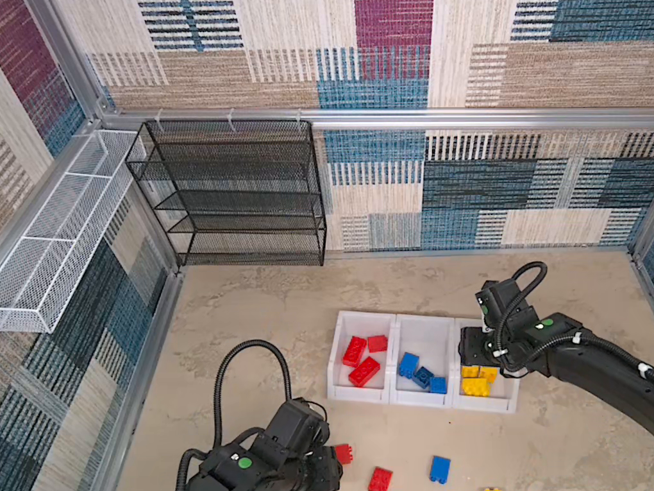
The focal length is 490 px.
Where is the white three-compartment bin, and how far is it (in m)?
(374, 355), 1.020 m
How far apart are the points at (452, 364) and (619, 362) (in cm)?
40.7
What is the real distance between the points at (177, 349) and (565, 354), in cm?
81.9
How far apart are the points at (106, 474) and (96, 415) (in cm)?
11.8
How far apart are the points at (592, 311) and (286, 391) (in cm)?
73.0
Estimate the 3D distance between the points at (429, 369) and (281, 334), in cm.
34.0
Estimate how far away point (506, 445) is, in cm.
91.8
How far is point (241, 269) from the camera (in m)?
1.199
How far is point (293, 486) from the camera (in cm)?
67.1
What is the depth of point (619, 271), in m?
1.186
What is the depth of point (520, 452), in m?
0.900
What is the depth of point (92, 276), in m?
0.941
